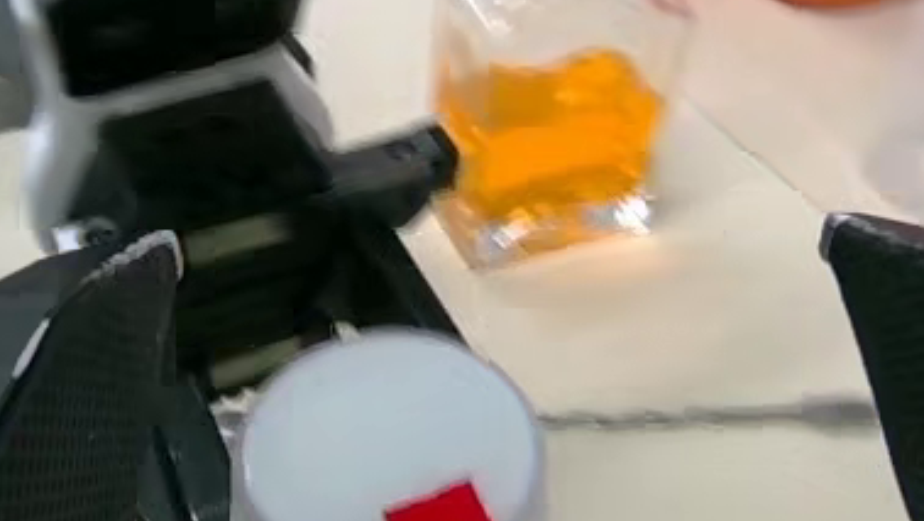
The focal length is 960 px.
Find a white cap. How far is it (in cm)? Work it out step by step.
Location: (392, 461)
Edges: (233, 503), (543, 503)
Size in the image = 543 − 233 = 310 px
True size ≈ 3.2 cm
Distance from the camera = focal length × true size ÷ size in the image = 960 × 3.2 ÷ 310 = 9.9 cm
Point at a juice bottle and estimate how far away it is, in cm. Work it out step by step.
Location: (561, 45)
Edges: (436, 92), (673, 92)
Size in the image = 673 − 436 = 237 px
True size ≈ 9.9 cm
Distance from the camera = focal length × true size ÷ size in the image = 960 × 9.9 ÷ 237 = 40.1 cm
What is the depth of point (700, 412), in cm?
35.8
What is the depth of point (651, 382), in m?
0.369
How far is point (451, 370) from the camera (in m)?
0.107
